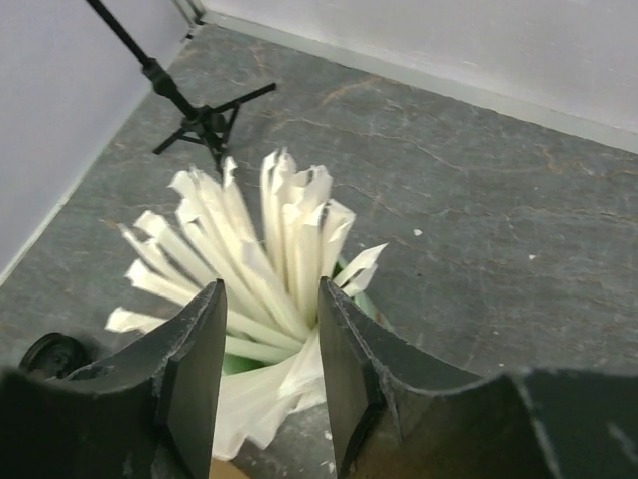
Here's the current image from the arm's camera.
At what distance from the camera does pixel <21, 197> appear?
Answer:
~630 mm
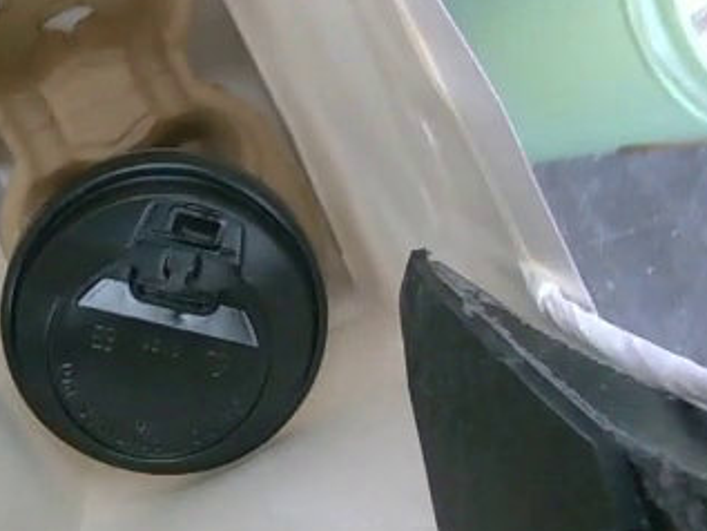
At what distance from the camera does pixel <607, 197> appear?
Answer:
~521 mm
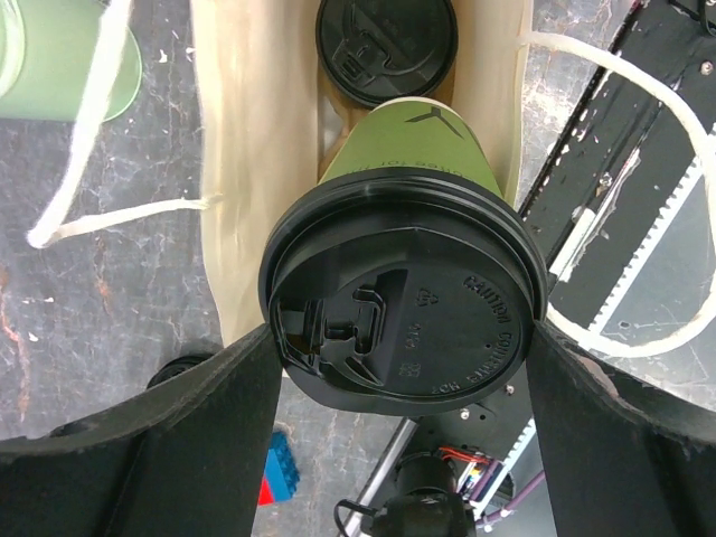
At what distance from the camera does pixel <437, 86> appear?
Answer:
~300 mm
